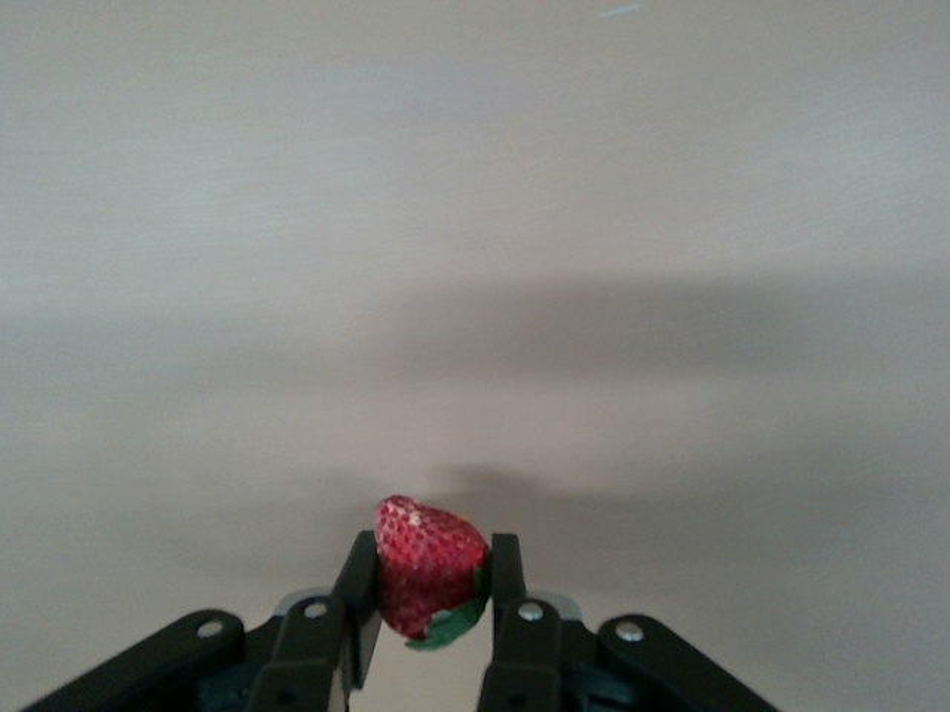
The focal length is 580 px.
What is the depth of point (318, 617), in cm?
11.5
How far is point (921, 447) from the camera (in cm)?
18.2
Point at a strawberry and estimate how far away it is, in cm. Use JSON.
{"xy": [428, 586], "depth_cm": 13.6}
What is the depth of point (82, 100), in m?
0.175
